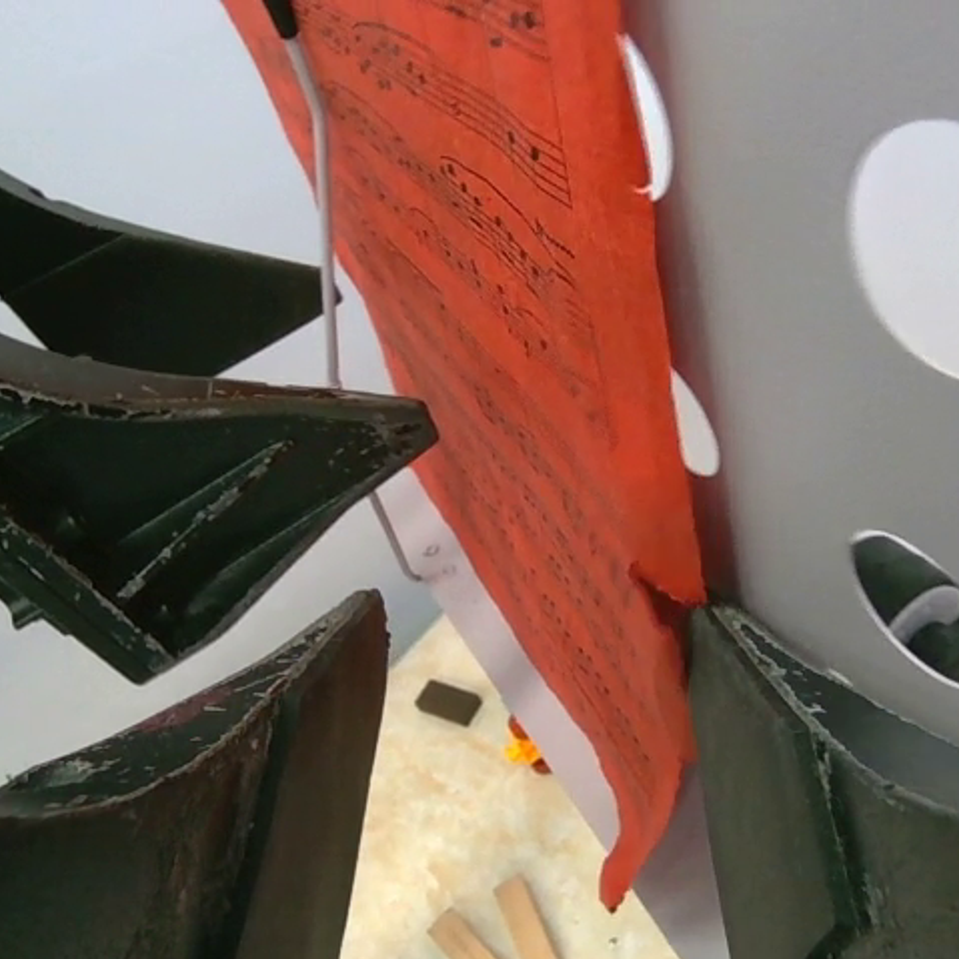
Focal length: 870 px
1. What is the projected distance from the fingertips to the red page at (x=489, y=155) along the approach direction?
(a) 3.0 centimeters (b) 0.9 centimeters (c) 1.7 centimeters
a
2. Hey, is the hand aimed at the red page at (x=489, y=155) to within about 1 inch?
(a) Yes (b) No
b
